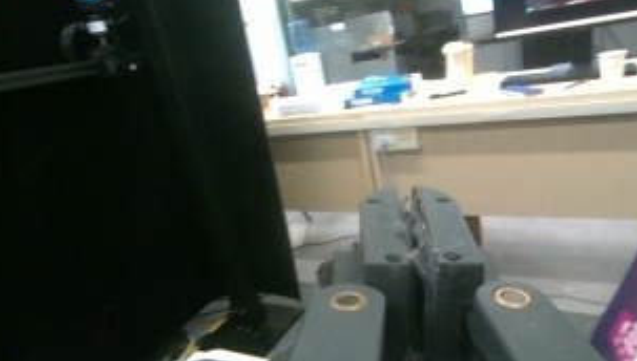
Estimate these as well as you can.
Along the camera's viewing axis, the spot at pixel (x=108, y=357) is 5 ft out.
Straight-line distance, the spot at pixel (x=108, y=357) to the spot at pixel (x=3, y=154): 2 ft.
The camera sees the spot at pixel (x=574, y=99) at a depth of 4 ft.
